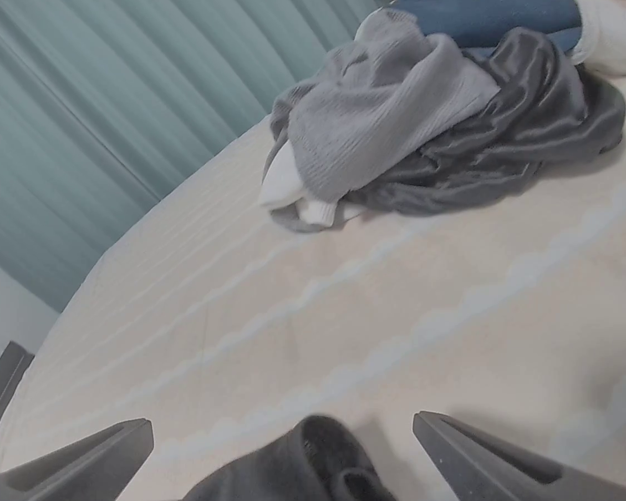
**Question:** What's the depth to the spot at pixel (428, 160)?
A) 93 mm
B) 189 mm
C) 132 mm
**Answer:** B)

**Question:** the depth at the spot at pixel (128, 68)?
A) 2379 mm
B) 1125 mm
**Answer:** B)

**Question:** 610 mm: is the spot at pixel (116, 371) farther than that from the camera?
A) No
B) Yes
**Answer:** A)

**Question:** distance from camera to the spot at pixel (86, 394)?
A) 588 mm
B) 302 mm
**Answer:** B)

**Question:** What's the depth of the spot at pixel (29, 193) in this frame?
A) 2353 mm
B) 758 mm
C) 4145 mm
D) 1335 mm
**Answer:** D)

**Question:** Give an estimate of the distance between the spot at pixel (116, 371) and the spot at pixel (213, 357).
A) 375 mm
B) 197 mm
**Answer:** B)

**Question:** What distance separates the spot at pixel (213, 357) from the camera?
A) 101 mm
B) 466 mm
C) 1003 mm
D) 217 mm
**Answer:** D)

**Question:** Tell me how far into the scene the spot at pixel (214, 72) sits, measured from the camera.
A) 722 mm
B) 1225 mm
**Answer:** B)

